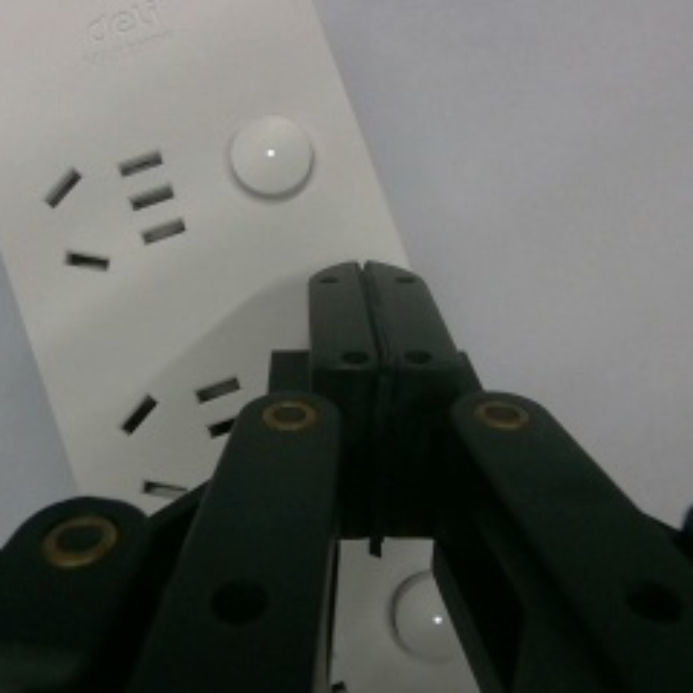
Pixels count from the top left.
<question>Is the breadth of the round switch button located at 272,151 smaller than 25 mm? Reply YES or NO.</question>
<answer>YES.</answer>
